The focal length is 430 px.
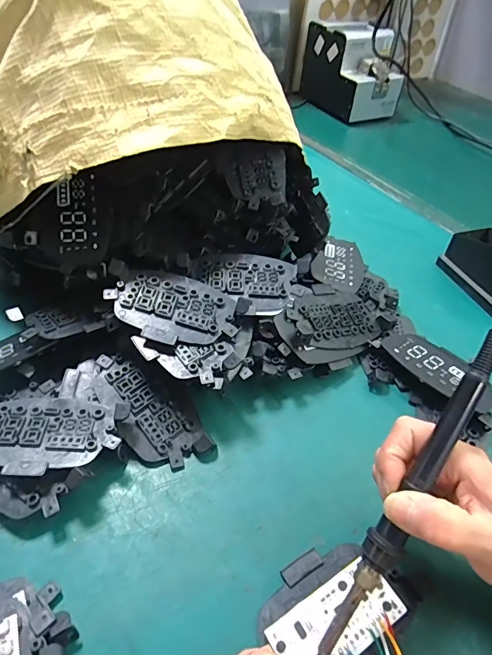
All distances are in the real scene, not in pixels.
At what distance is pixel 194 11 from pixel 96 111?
0.425 ft

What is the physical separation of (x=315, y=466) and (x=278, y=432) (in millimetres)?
40

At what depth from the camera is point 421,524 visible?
214 millimetres

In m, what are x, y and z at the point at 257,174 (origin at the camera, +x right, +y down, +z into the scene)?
(0.011, -0.156, 0.435)

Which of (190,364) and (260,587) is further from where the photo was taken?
(190,364)

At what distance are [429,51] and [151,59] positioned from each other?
1035 mm

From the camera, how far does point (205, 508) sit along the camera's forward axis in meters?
0.307

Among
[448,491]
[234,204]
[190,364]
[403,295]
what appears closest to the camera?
[448,491]

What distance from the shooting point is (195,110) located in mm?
359

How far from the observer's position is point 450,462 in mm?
237

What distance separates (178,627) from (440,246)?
1.692 feet

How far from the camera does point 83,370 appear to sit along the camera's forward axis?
363 mm

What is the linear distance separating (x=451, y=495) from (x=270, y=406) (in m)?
0.166

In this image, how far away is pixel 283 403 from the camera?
37.6 cm

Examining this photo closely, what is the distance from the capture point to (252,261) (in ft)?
1.347

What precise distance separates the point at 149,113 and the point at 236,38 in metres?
0.129

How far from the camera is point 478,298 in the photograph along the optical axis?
485mm

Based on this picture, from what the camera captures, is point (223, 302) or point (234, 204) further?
point (234, 204)

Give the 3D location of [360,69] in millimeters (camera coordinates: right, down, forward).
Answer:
(227, -513, 849)

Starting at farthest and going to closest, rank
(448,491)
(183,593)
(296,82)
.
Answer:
(296,82)
(183,593)
(448,491)

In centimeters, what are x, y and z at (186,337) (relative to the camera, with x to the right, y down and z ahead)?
(-4.9, 0.8, 34.7)

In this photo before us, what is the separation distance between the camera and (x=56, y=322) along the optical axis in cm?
37.4

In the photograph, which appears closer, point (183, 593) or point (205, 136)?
point (183, 593)
